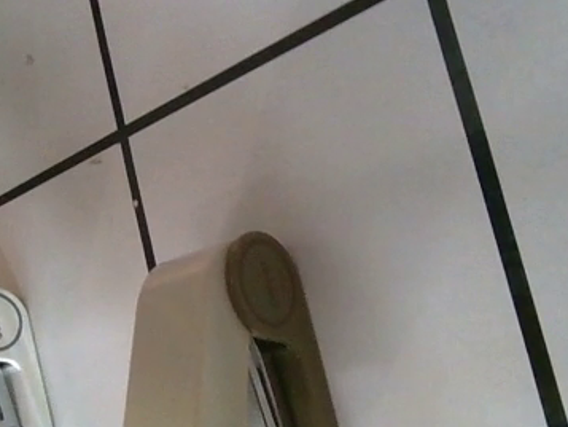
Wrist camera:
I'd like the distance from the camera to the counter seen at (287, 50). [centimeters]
15.9
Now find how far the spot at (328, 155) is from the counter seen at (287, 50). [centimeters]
2.9
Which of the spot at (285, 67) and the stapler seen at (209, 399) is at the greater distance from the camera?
spot at (285, 67)
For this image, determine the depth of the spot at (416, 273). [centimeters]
14.1
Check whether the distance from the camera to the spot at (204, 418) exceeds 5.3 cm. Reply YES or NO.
YES
